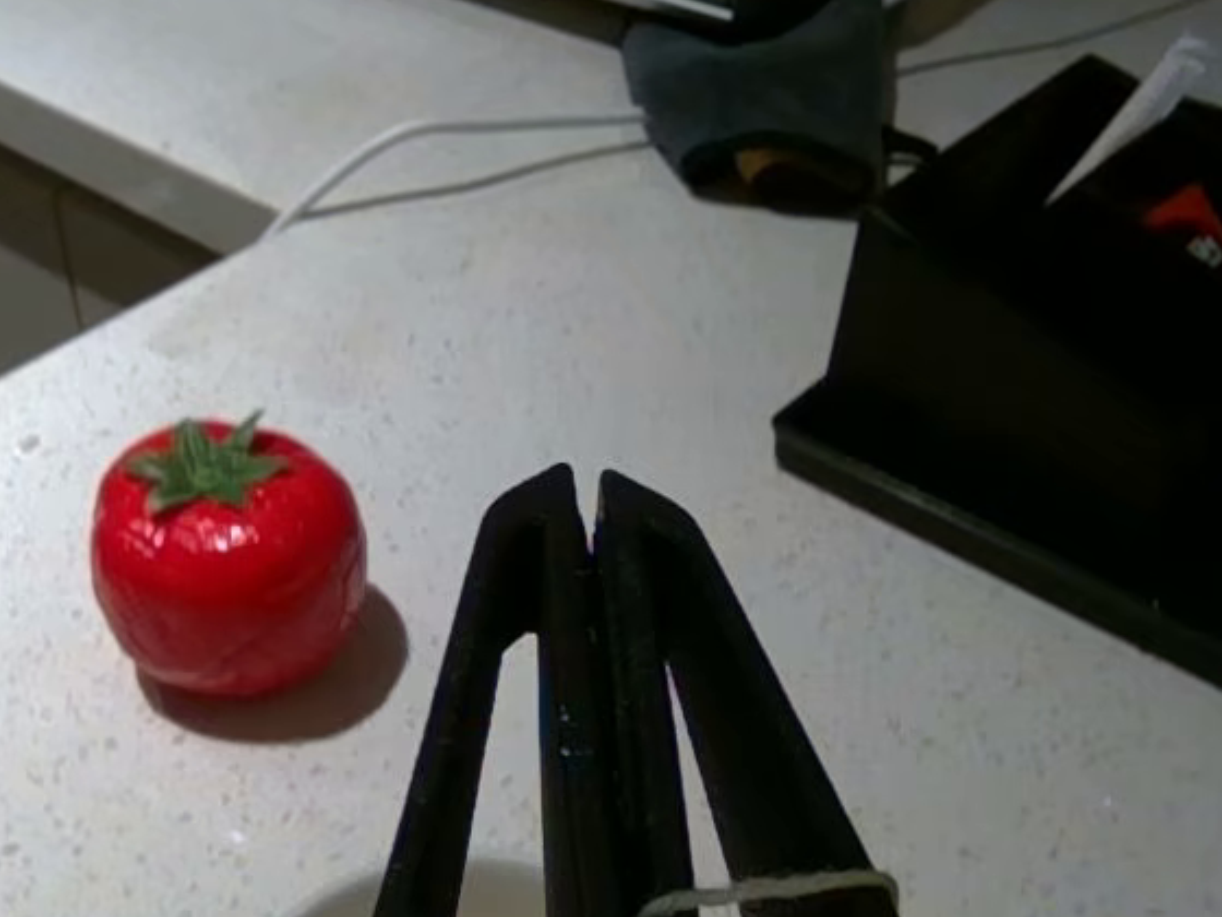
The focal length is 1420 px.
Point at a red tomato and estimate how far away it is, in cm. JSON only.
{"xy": [225, 509], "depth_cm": 37.1}
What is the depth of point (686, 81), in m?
0.63
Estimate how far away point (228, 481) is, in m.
0.38
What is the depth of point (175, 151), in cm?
64.7
